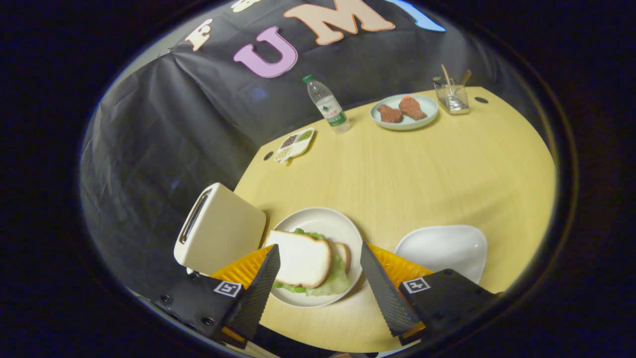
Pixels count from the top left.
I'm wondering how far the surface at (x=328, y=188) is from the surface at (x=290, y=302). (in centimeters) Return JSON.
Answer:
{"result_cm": 28.0}
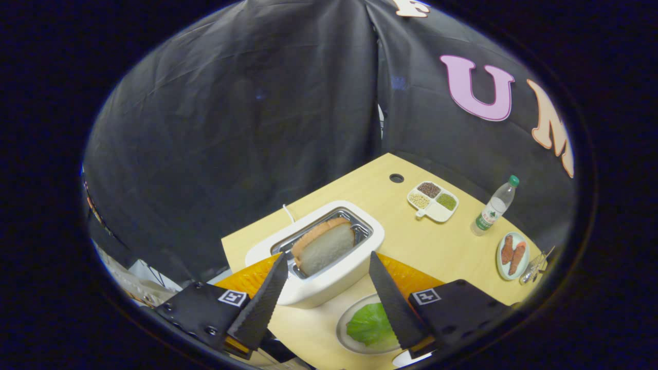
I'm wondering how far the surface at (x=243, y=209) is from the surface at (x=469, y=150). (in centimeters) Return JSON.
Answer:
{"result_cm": 99.9}
